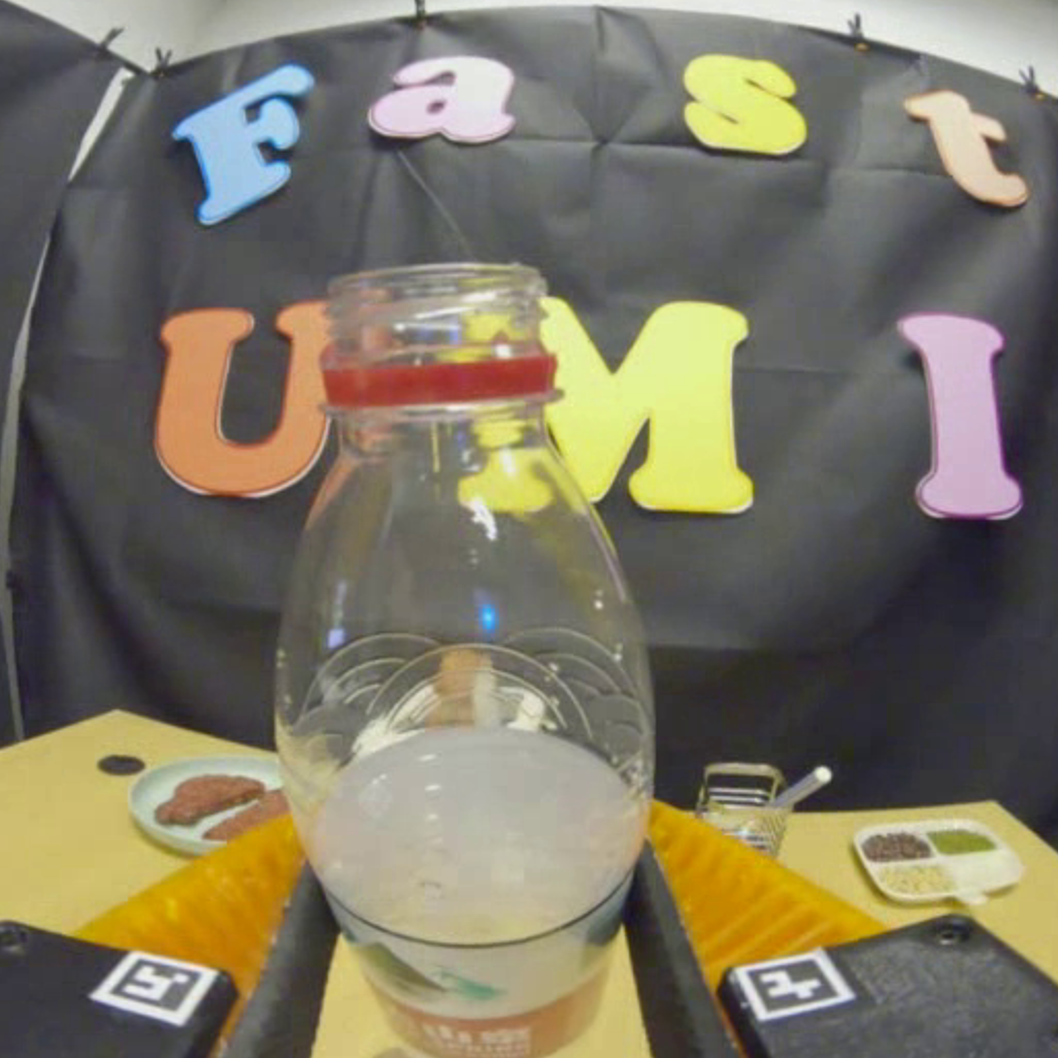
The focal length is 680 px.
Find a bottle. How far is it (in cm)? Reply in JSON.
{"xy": [463, 658], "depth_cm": 8.6}
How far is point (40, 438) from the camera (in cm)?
93.3
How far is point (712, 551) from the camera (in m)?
0.710
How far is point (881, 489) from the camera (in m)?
0.662
